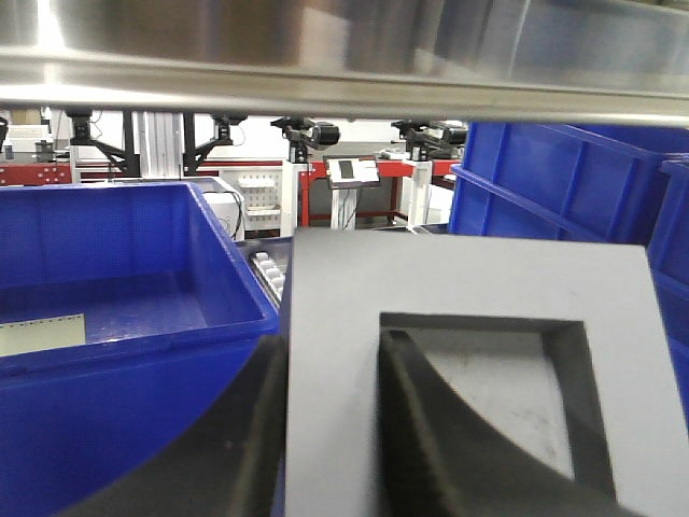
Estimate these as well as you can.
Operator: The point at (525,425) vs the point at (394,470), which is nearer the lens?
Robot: the point at (394,470)
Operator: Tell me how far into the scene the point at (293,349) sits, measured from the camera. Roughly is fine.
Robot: 11 cm
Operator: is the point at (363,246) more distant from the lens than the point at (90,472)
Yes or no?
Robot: no
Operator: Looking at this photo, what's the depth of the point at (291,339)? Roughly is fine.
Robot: 11 cm
